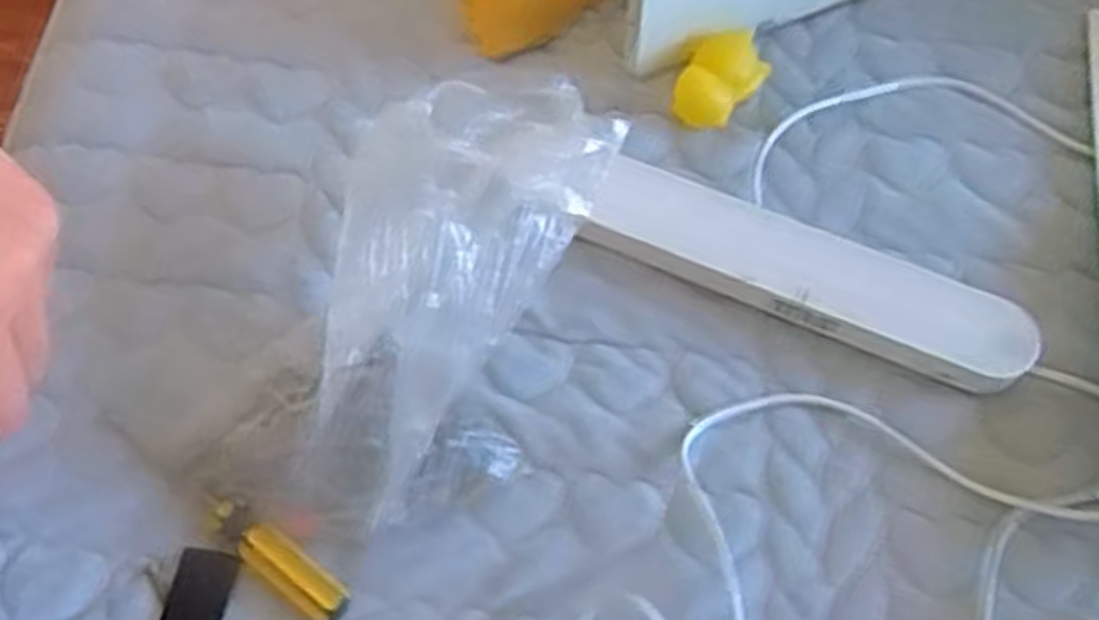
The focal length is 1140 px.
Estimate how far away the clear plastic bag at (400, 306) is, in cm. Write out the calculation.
Edge pixels: (515, 84), (308, 516)
Real size ≈ 19.6 cm
Size in pixels = √((515 - 308)² + (516 - 84)²) = 479 px
Distance = focal length × real size / size in pixels = 1140 × 19.6 / 479 = 46.6 cm
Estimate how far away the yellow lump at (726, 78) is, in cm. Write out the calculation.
Edge pixels: (676, 78), (766, 78)
Real size ≈ 4.5 cm
Size in pixels = 766 - 676 = 90 px
Distance = focal length × real size / size in pixels = 1140 × 4.5 / 90 = 57.0 cm
